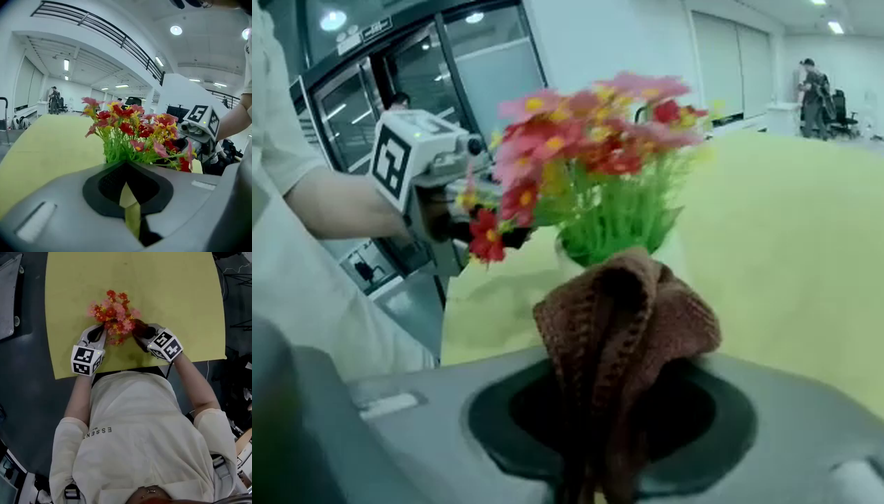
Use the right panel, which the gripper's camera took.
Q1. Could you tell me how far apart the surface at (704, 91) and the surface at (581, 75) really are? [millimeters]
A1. The distance is about 2171 millimeters.

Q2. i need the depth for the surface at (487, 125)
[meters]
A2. The depth is 2.210 meters.

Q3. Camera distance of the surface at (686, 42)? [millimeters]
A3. That's 1867 millimeters.

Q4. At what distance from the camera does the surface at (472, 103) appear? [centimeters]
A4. Roughly 202.6 centimeters from the viewpoint.

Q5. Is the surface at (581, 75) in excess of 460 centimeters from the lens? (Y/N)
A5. N.

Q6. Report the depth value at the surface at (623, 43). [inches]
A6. Depth: 70.0 inches.

